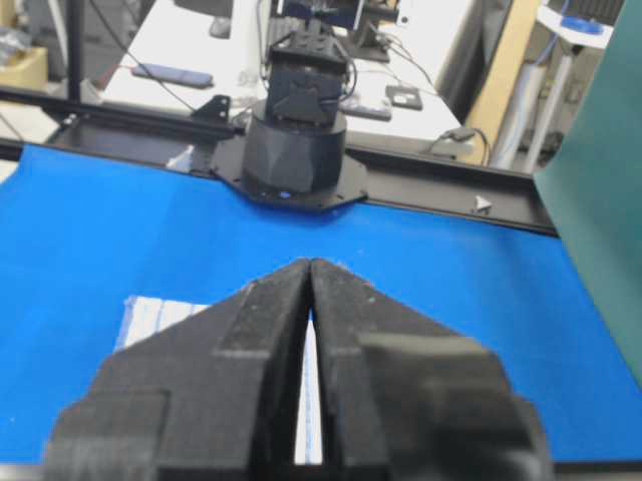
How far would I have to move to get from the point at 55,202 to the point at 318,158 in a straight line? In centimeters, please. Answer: 29.9 cm
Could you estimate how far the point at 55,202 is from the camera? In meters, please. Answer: 0.717 m
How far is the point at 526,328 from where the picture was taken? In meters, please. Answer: 0.666 m
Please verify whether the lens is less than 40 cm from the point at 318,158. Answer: No
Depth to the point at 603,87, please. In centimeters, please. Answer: 73.7 cm
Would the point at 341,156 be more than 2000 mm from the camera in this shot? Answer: No
